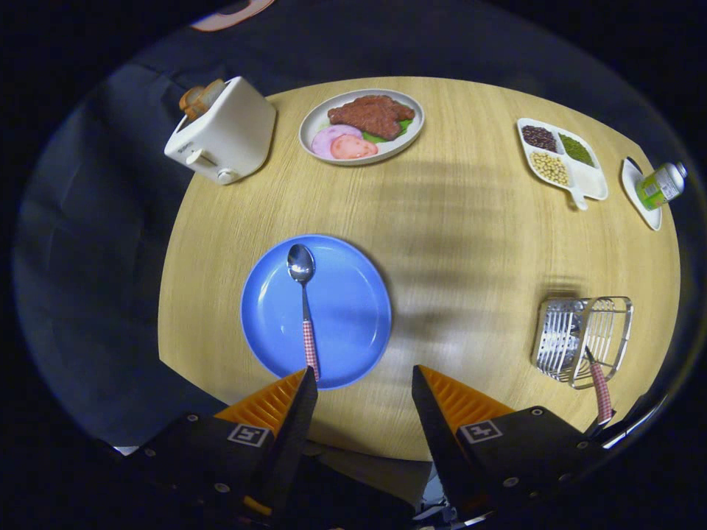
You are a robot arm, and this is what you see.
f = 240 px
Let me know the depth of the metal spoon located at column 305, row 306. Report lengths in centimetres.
30.7 centimetres

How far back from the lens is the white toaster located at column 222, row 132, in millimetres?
274 millimetres

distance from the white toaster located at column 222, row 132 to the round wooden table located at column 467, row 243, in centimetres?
39.3 centimetres

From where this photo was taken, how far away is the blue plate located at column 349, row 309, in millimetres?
290 millimetres

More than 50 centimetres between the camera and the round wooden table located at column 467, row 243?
No

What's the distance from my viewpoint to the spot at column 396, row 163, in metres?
0.322 metres

